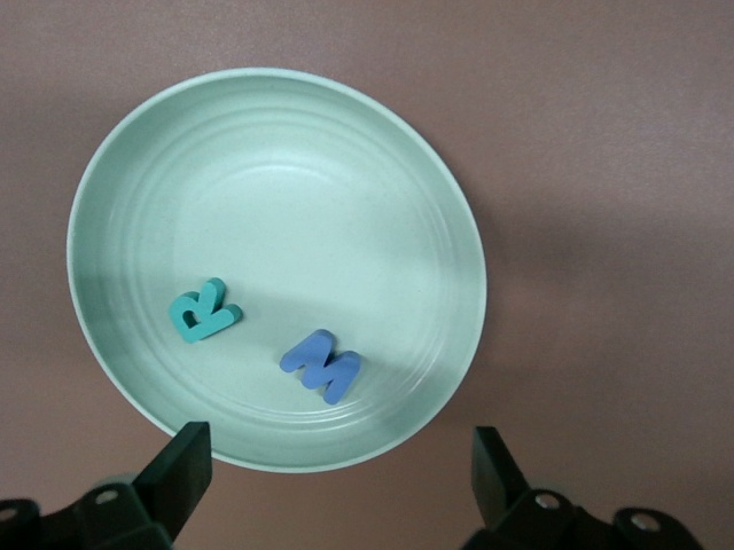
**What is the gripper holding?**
The gripper is open and isn't holding anything.

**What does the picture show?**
A pale mint-green plate holding a teal letter R and a blue zigzag-shaped letter sits on a brown surface, with two black gripper fingers at the bottom edge.

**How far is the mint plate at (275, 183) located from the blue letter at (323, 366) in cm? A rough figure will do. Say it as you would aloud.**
Ten centimetres

